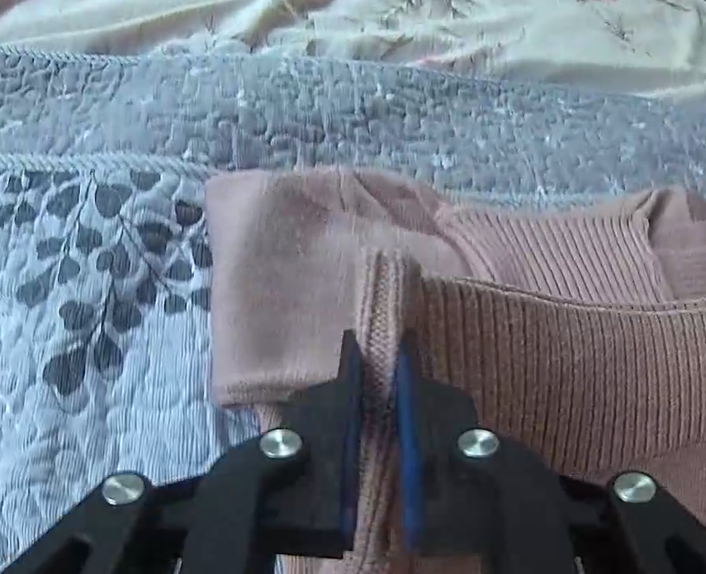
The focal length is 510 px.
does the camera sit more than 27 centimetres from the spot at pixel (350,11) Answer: Yes.
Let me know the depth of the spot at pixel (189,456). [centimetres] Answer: 24.5 centimetres.
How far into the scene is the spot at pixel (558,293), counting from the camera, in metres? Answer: 0.329 metres.
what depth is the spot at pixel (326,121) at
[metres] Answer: 0.406 metres.
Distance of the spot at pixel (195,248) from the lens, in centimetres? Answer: 32.6 centimetres.
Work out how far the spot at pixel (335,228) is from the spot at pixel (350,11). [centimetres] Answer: 34.3 centimetres.
